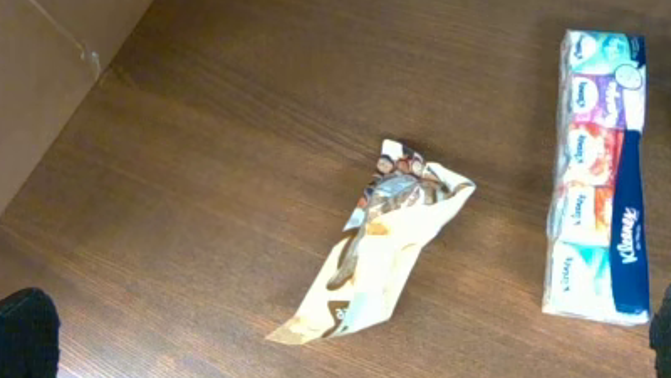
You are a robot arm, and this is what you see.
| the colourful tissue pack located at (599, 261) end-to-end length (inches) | 10.3 |
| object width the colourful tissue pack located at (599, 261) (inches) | 2.7 |
